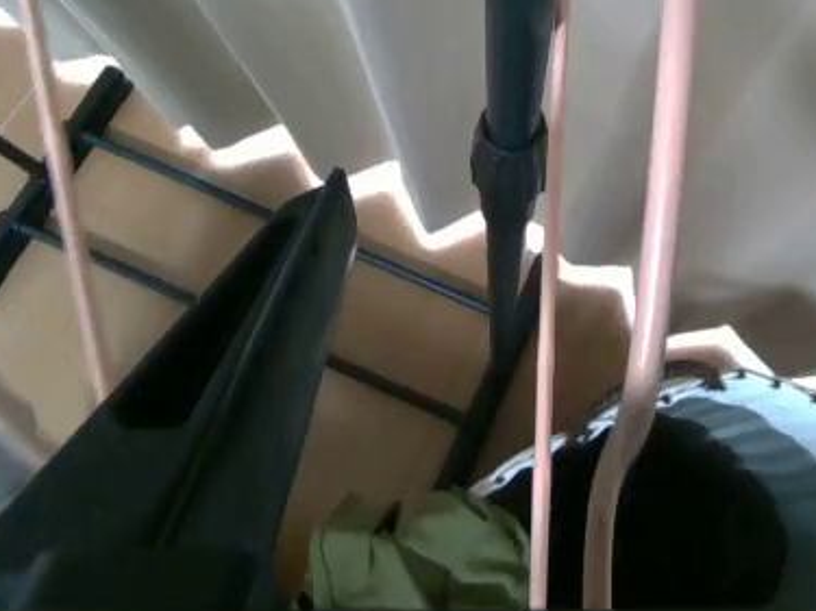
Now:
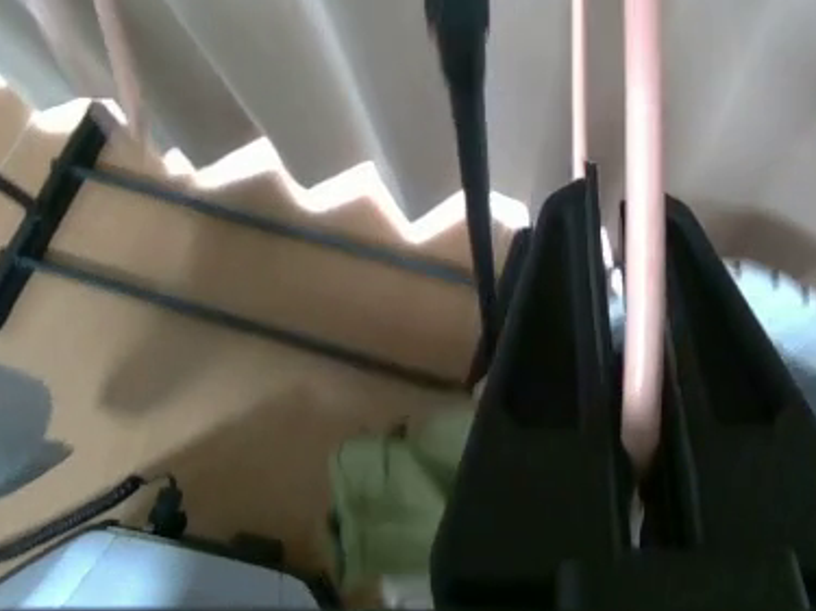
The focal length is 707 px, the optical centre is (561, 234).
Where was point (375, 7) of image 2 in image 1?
[413, 40]
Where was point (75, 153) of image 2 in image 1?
[87, 114]
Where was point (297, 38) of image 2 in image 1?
[325, 46]
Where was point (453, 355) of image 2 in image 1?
[459, 380]
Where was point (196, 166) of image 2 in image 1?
[211, 146]
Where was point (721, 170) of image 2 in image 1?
[773, 255]
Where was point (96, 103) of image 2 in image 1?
[112, 65]
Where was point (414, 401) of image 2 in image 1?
[412, 423]
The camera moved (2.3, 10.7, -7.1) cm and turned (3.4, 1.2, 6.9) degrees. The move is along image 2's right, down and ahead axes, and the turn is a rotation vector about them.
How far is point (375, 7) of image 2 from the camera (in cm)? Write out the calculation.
Same point in image 1: (413, 40)
Lens distortion: small
Without the rotation = (413, 40) rotated by (-3.4, -1.2, -6.9) degrees = (380, 103)
Shift in y = 103 - 7 = 96 px
Pixels from centre = 103 - 234 = -131 px
Depth = (focal length · move down - pixels from centre · move ahead) / shift = (707 · 10.7 - (-131) · (-7.1)) / 96 = (7564.9 - 930.1) / 96 = 6634.8 / 96 = 69.1 cm
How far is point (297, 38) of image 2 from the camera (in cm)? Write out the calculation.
Same point in image 1: (325, 46)
Lens distortion: small
Without the rotation = (325, 46) rotated by (-3.4, -1.2, -6.9) degrees = (293, 119)
Shift in y = 119 - 38 = 81 px
Pixels from centre = 119 - 234 = -115 px
Depth = (focal length · move down - pixels from centre · move ahead) / shift = (707 · 10.7 - (-115) · (-7.1)) / 81 = (7564.9 - 816.5) / 81 = 6748.4 / 81 = 83.3 cm
